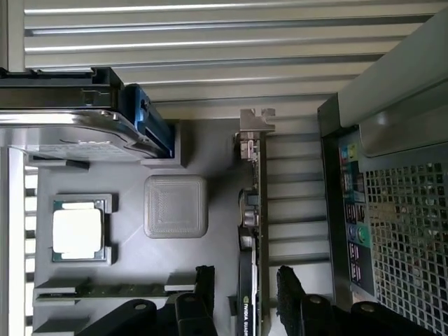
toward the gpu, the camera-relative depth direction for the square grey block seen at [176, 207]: farther
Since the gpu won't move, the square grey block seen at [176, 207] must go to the right in the image to meet it.
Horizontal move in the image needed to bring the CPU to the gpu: right.
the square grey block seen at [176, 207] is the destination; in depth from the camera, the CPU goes closer
